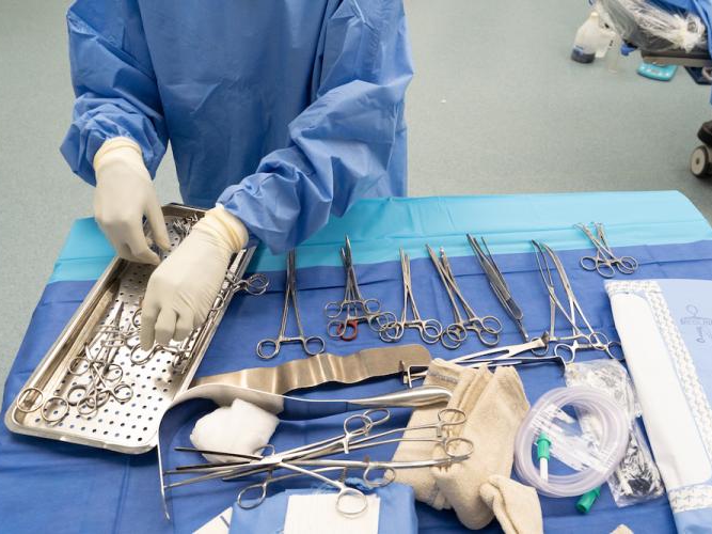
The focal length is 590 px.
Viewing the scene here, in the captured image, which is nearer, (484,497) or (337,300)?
(484,497)

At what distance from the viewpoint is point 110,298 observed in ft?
4.00

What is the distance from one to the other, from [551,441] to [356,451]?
338 millimetres

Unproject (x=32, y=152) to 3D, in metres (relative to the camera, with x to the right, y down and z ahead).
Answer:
(-1.62, -0.57, 2.97)

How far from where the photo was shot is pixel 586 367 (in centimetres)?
114

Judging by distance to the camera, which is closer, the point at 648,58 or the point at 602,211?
the point at 602,211

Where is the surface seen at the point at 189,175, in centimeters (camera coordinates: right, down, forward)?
(-43, -24, 154)

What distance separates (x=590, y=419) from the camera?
1048 mm

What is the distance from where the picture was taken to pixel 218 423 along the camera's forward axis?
37.8 inches

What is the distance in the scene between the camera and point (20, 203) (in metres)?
2.68

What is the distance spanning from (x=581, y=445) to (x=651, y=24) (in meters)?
2.05

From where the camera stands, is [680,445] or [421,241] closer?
[680,445]

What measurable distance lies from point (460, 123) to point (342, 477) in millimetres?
2710

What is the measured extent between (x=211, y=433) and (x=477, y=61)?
3.43 m

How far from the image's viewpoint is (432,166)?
3.01 m

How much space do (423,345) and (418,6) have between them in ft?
12.5

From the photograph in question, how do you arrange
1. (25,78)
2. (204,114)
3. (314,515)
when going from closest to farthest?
(314,515), (204,114), (25,78)

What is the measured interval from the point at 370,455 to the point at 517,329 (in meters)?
0.43

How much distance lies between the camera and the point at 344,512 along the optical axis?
846mm

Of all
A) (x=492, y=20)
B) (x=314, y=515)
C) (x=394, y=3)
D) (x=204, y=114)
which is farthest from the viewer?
(x=492, y=20)

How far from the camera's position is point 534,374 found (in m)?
1.13

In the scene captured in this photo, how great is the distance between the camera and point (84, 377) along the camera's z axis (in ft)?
3.51

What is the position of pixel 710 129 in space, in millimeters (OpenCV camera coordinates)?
(1745, -675, 2852)
